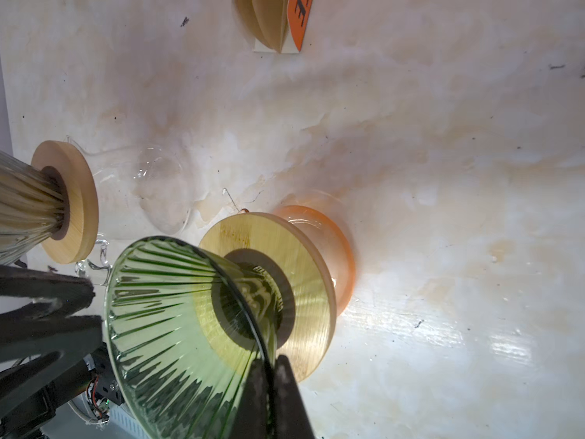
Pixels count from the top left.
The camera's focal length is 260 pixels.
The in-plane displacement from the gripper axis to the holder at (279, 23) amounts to 10mm right and 124mm up.
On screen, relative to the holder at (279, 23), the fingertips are lower.
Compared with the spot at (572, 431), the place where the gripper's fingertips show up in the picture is higher.
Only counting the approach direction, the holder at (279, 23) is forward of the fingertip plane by 186mm.
